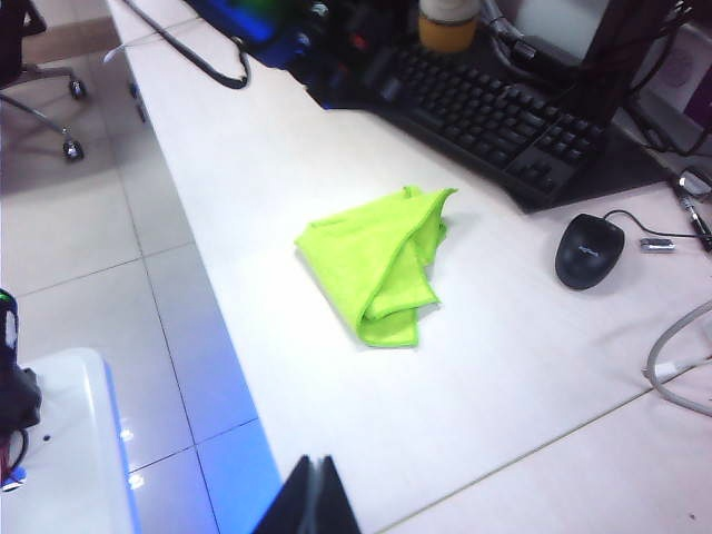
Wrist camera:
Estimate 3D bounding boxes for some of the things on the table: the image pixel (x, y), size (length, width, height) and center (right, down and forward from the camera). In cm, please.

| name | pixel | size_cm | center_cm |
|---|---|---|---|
| green cloth | [369, 260] | [17.6, 17.5, 3.7] | [4.4, -1.0, 54.7] |
| black computer mouse | [589, 248] | [9.0, 6.0, 3.3] | [25.3, -1.4, 55.6] |

